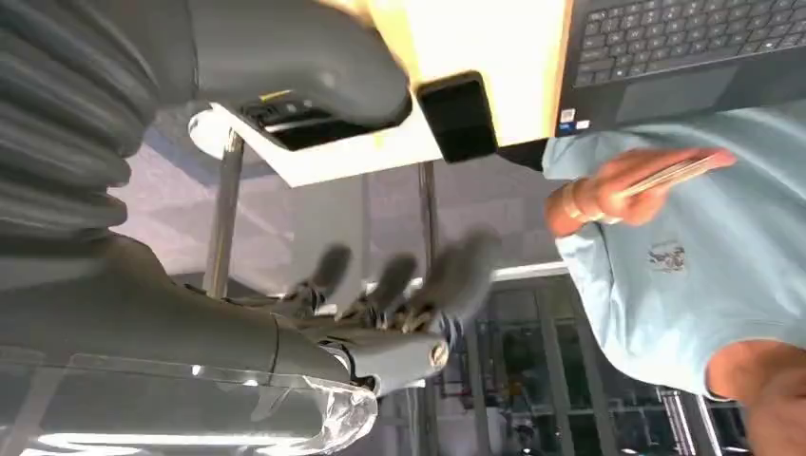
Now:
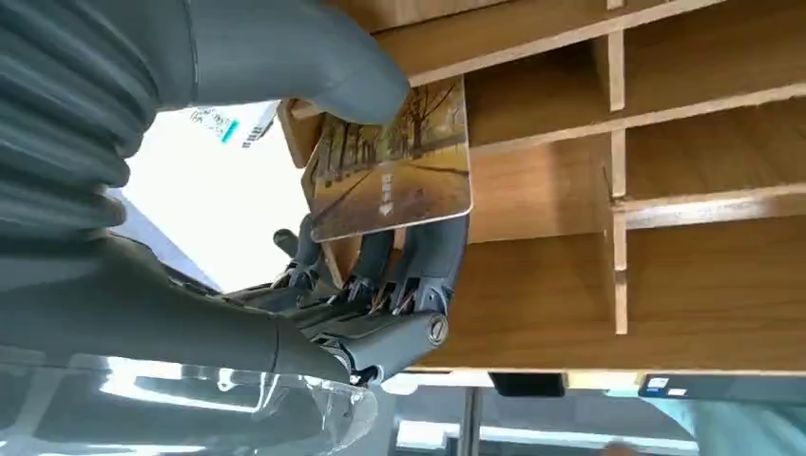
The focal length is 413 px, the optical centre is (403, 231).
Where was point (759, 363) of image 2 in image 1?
out of view
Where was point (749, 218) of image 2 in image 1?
out of view
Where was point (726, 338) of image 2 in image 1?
out of view
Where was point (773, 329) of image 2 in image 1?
out of view
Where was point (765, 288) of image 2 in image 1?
out of view
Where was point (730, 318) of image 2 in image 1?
out of view
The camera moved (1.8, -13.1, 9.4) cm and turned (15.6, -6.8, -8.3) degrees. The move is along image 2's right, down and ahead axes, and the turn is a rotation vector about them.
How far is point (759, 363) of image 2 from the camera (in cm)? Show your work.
Match in image 1: out of view, so can't triangulate
Depth by eye ≈ 12.7 cm
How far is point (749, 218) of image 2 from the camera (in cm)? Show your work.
Match in image 1: out of view, so can't triangulate
Depth by eye ≈ 16.0 cm
